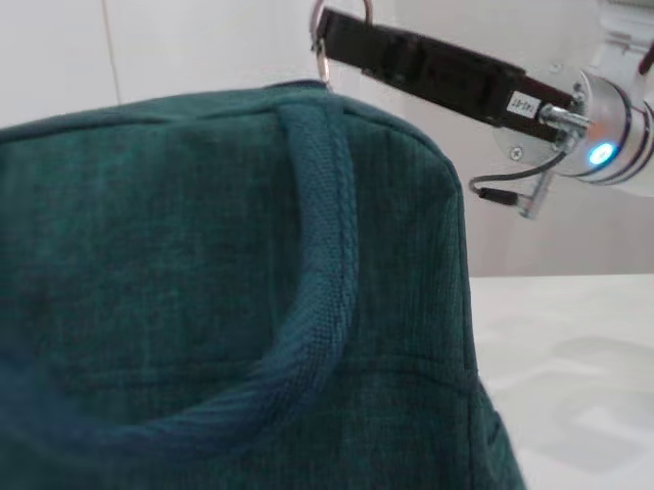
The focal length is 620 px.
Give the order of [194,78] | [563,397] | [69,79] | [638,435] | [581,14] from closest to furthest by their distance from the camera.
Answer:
[638,435]
[563,397]
[69,79]
[194,78]
[581,14]

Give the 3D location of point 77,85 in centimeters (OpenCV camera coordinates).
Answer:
(-20.2, -13.6, 52.3)

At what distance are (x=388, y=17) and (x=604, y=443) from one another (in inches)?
49.03

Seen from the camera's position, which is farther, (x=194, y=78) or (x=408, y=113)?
(x=408, y=113)

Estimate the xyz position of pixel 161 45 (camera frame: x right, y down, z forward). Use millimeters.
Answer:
(-159, -204, 630)

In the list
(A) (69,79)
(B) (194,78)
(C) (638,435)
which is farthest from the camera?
(B) (194,78)

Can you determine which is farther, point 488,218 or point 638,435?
point 488,218

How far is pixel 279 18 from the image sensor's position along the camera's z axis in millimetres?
878

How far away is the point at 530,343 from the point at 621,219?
3.585 ft

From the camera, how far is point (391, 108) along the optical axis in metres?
1.417

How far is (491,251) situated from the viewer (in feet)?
5.072

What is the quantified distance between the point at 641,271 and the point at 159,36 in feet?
4.123

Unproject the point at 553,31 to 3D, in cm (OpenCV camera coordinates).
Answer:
(52.3, -48.8, 141.0)

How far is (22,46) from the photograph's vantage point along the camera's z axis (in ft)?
1.553

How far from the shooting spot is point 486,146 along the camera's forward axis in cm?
149.8

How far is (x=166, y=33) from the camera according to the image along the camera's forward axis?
637mm

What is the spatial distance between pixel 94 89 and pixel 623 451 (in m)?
0.479

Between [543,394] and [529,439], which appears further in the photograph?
[543,394]

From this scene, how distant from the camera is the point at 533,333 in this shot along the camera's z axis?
526 millimetres

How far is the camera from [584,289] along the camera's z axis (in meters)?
0.641

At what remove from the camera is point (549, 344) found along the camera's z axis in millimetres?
496

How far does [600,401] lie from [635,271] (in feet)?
3.986

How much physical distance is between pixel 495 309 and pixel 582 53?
1035 millimetres
